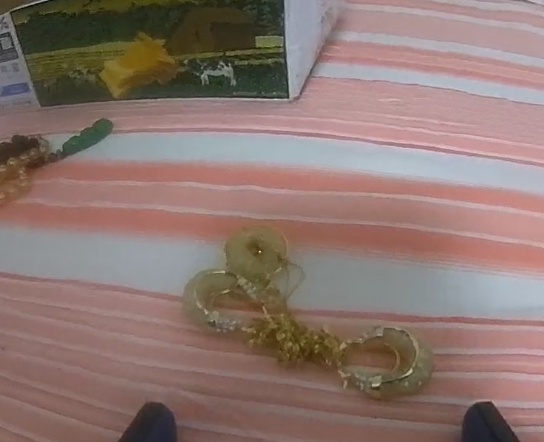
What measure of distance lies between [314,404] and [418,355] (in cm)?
3.4

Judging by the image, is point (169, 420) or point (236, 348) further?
point (236, 348)

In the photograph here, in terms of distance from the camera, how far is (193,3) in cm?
22.3

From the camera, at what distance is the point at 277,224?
17.6 centimetres

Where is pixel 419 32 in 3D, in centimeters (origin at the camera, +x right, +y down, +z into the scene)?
(12.3, -16.9, 35.8)

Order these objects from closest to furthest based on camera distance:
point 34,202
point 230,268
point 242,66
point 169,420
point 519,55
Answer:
point 169,420, point 230,268, point 34,202, point 242,66, point 519,55

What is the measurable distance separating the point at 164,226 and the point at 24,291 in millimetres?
63

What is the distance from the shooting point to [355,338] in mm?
132

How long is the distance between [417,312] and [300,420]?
53mm

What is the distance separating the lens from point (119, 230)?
0.595 feet

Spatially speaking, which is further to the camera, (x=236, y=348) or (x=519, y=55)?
(x=519, y=55)

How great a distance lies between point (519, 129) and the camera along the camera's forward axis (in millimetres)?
226

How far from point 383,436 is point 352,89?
211 millimetres

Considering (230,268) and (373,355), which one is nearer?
(373,355)

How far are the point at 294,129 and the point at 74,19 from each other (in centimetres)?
15.6

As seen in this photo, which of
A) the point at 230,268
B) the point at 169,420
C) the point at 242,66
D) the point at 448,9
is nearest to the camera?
the point at 169,420

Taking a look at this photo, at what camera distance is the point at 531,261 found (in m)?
0.151

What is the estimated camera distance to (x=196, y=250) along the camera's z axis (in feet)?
0.552

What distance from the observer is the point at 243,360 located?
0.130m

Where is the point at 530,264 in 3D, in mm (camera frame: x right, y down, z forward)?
(96, 14, 150)

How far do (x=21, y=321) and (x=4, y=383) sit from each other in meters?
0.027

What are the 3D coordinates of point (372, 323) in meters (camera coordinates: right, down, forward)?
(0.031, 0.032, 0.137)

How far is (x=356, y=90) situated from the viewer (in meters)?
0.265
